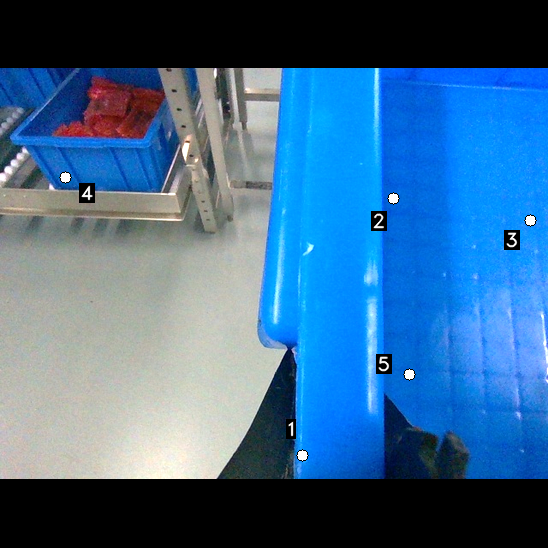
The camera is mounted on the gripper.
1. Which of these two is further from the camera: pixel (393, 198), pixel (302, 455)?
Pixel (393, 198).
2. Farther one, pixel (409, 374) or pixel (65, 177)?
Pixel (65, 177).
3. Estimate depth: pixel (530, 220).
23.6 centimetres.
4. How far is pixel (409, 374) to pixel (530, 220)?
13.7 centimetres.
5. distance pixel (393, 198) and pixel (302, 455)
21.3 centimetres.
